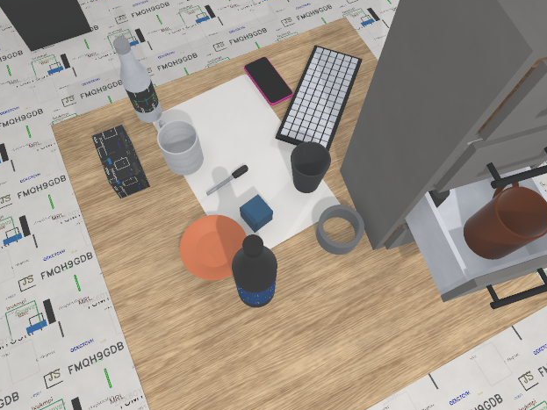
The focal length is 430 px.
Prompt: is the spot at pixel (458, 257) more distant from the lens than the screwdriver at (233, 176)
Response: nope

Prompt: Can you tell how far the mug at (179, 142) is from the camera? Round it. Answer in a sentence.
Response: It's roughly 100 centimeters from the lens.

Prompt: Which is more close to camera, the box at (120, 161) or the spot at pixel (257, 111)? Answer in a sentence.
Response: That's the box at (120, 161).

